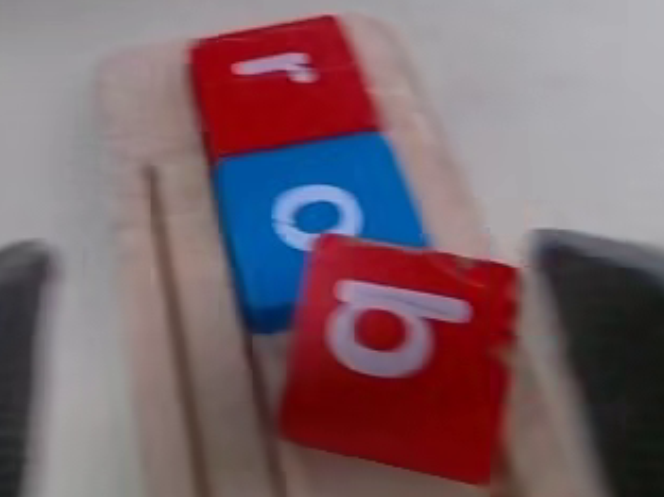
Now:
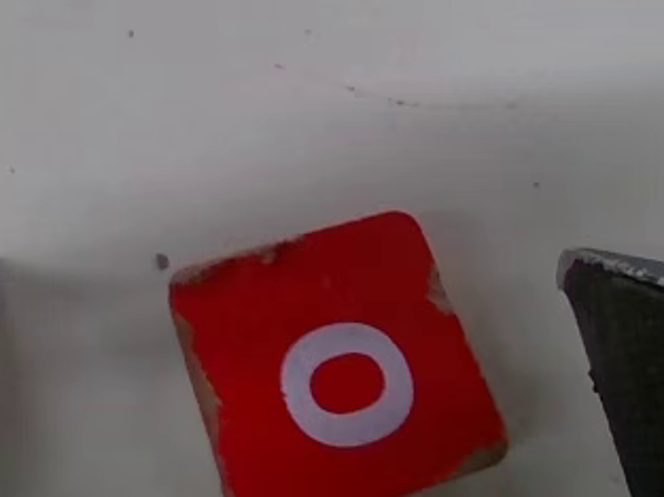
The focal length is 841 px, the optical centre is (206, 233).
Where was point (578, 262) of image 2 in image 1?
on the gripper
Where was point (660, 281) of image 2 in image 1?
on the gripper
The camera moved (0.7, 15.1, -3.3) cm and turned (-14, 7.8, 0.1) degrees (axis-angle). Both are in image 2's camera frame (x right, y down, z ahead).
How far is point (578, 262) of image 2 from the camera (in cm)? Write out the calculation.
Match in image 1: it moves with the camera, so can't triangulate
Estimated depth ≈ 9.7 cm
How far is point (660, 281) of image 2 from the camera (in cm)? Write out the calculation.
Match in image 1: it moves with the camera, so can't triangulate
Estimated depth ≈ 8.1 cm
